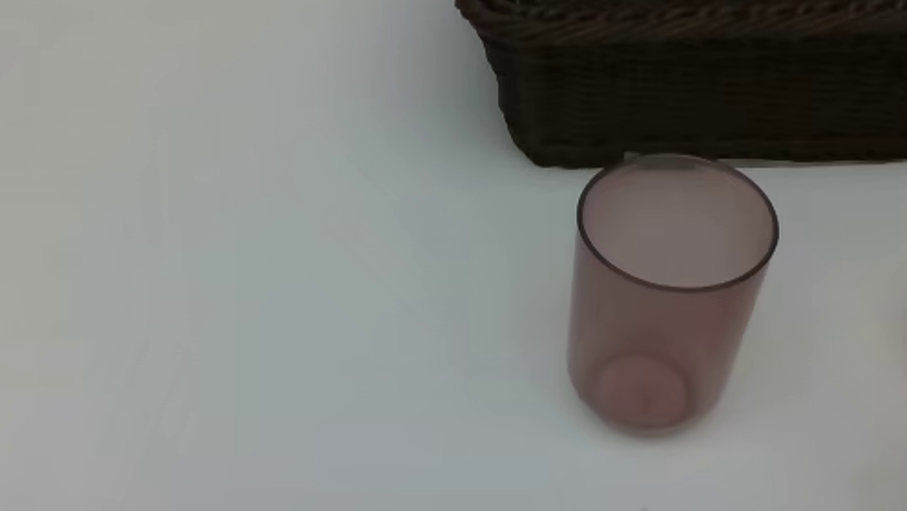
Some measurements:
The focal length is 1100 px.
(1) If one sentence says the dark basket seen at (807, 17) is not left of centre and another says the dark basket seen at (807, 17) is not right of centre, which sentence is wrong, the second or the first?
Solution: the second
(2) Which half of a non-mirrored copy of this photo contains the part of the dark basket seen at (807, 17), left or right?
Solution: right
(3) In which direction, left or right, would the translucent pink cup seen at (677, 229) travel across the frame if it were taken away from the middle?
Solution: right
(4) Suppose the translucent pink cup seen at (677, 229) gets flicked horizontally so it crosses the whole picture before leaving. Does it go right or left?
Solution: left
